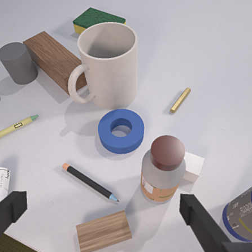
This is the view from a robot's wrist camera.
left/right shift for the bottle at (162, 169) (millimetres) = 49 right
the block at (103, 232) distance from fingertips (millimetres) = 109
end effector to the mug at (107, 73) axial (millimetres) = 154
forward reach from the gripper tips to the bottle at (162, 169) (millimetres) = 45
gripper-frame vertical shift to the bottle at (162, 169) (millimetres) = 8 up
